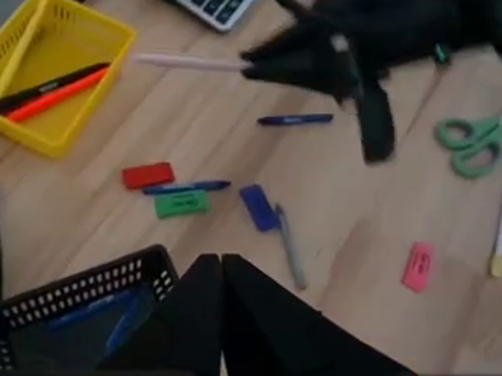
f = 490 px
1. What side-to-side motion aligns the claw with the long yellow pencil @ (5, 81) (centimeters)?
Roughly 18.3 cm left.
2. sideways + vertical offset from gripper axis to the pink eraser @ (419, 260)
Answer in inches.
The gripper should go 8.9 in right and 6.8 in down.
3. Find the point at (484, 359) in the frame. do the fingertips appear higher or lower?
In the frame, the fingertips appear higher than the point at (484, 359).
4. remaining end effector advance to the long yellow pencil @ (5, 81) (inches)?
Still 15.3 in.
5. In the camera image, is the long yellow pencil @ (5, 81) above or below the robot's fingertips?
In the camera image, the long yellow pencil @ (5, 81) is above the robot's fingertips.
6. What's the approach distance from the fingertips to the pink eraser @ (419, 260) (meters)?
0.344 m from the fingertips.
